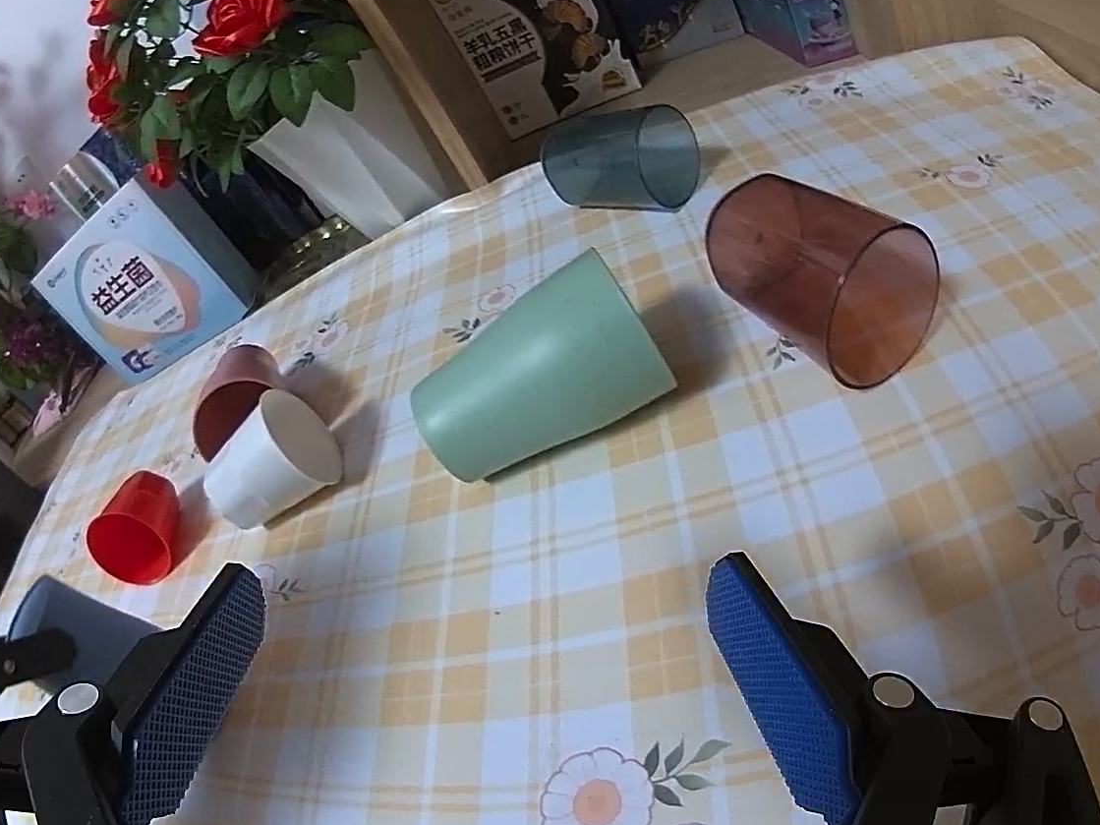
How wide is the green cup at (568, 358), so I know how far to open the claw?
0.061 m
Can you estimate how far the green cup at (568, 358) is from the brown cup at (836, 273)?
0.111 m
How much does the green cup at (568, 358) measure along its longest side?
0.106 m
